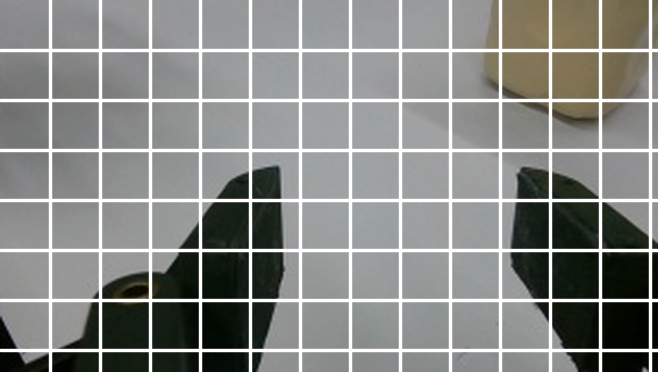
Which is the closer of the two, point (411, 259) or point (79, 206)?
point (411, 259)
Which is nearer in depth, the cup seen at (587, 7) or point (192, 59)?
cup seen at (587, 7)
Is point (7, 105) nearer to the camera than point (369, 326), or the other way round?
point (369, 326)
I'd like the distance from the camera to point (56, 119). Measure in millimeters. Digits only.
301
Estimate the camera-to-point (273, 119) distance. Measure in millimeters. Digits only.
288
